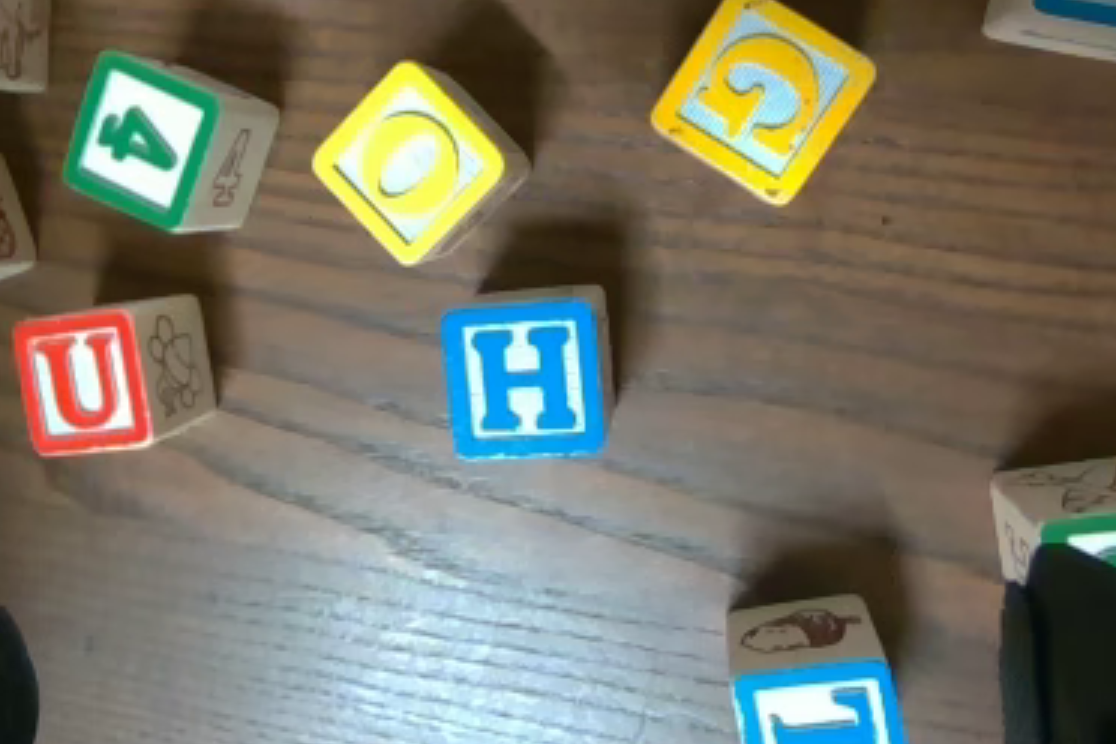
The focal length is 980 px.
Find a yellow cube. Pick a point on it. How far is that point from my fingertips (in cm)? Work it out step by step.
Where the fingertips would meet: pixel (489, 661), depth ≈ 9.5 cm
Yellow cube: pixel (772, 82), depth ≈ 17.5 cm
Forward = object depth - fingertip depth = 17.5 - 9.5 = 8.0 cm
Right of the fingertips ≈ 5.1 cm
Down from the fingertips ≈ -7.5 cm
Distance = sqrt(forward^2 + right^2 + down^2) = sqrt(8.0^2 + 5.1^2 + (-7.5)^2) = 12.1 cm
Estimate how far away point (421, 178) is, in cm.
19.1
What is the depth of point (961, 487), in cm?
20.5
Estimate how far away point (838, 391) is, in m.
0.208
